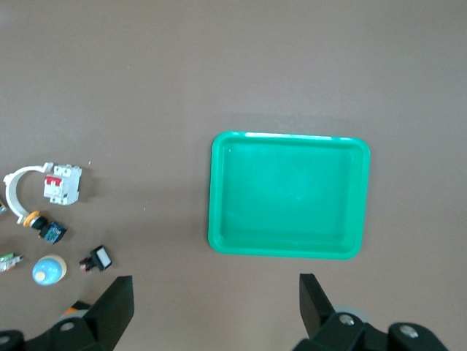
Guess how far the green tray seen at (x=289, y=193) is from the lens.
624 millimetres.
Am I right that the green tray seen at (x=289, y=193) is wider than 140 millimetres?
Yes
